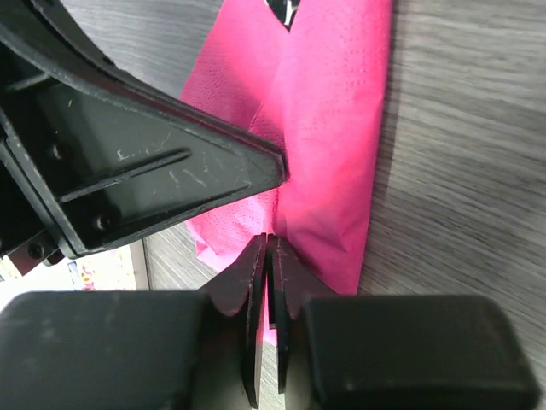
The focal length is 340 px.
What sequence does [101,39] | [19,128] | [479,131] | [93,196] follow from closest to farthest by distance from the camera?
[479,131] → [19,128] → [93,196] → [101,39]

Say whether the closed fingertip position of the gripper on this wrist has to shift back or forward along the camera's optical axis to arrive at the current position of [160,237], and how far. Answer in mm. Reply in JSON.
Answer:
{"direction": "forward", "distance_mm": 115}

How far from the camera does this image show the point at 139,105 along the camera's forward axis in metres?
0.113

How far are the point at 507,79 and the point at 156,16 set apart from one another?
6.68 inches

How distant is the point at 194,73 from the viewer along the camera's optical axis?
163mm

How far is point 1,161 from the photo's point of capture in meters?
0.111

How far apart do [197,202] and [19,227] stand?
61 millimetres

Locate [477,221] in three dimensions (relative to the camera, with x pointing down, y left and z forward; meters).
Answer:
(0.005, -0.058, 0.094)

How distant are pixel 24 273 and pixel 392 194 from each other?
4.94 inches

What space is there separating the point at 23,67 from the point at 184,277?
0.179 metres

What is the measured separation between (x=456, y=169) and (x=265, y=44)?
83 millimetres

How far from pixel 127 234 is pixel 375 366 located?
0.117 metres

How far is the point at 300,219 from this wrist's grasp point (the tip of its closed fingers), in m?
0.029

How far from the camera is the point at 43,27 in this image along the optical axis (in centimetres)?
11.3

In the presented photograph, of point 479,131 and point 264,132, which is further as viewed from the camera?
point 264,132

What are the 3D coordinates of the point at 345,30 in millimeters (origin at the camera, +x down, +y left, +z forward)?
(-49, -20, 94)

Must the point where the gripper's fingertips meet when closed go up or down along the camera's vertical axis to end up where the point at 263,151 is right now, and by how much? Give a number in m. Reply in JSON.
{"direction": "up", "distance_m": 0.038}

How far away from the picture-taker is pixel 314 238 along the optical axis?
0.409ft

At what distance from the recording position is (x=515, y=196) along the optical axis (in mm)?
86

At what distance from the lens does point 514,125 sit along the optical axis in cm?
8.2

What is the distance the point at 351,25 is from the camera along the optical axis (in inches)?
3.64

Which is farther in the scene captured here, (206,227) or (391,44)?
(206,227)

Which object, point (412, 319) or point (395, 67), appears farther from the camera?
point (395, 67)

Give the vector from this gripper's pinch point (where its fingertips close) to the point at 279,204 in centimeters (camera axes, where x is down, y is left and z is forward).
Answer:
(-1.8, -0.5, -1.3)

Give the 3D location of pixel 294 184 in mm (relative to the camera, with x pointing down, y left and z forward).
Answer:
(-8, -8, 125)

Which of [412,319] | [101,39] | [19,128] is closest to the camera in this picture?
[412,319]

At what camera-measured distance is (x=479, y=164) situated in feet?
0.295
